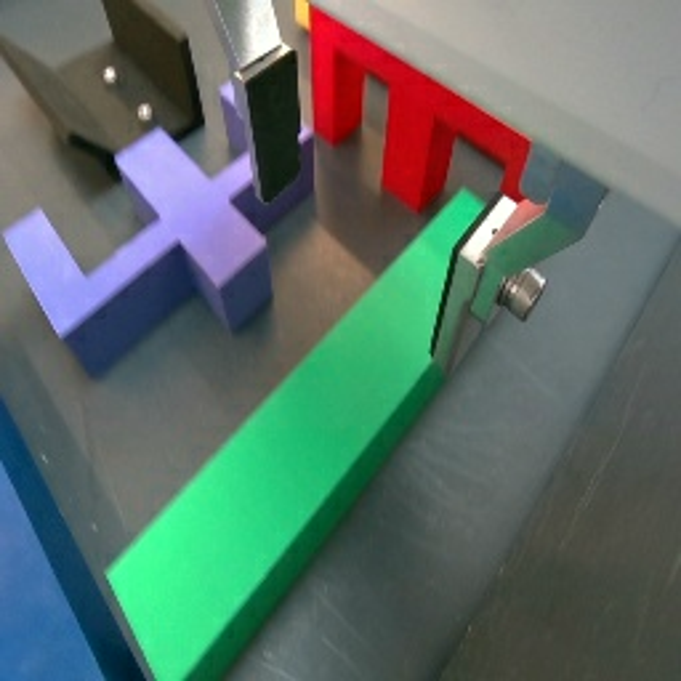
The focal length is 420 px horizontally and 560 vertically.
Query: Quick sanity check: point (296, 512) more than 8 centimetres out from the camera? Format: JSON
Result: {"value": true}
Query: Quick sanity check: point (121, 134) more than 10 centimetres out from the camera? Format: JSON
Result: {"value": true}
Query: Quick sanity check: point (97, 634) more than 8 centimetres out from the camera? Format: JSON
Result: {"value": true}
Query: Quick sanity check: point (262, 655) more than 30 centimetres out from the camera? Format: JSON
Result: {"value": false}
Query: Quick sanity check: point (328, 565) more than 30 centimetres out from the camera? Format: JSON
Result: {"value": false}
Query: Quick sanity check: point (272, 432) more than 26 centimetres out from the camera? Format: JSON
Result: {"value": false}
